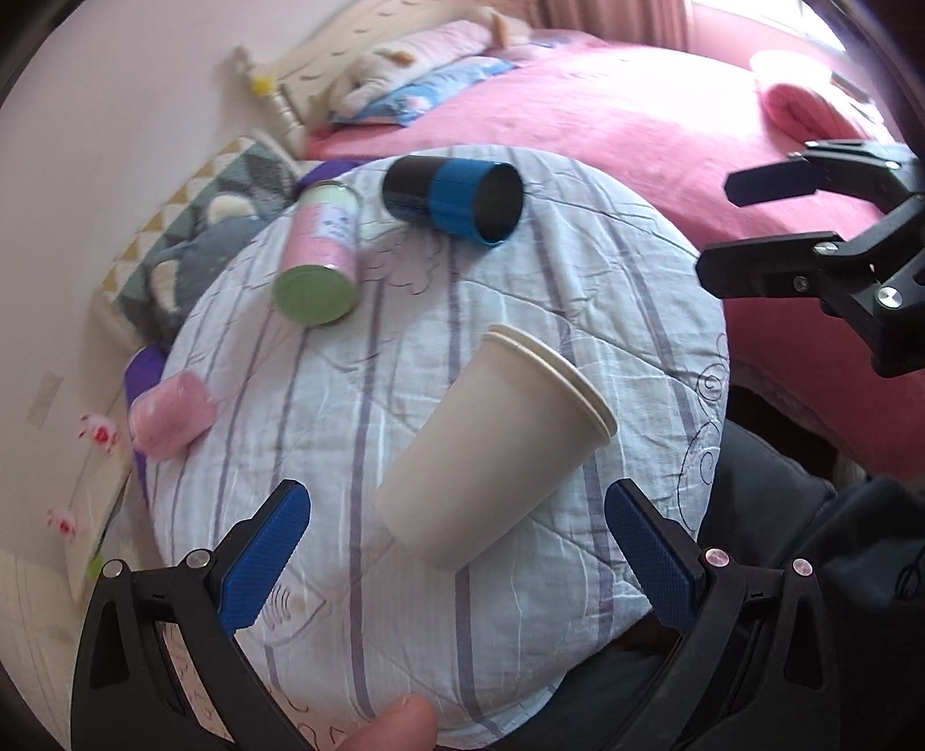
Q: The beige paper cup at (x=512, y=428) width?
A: approx. 5.7 cm
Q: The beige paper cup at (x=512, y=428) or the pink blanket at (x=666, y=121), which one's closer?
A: the beige paper cup
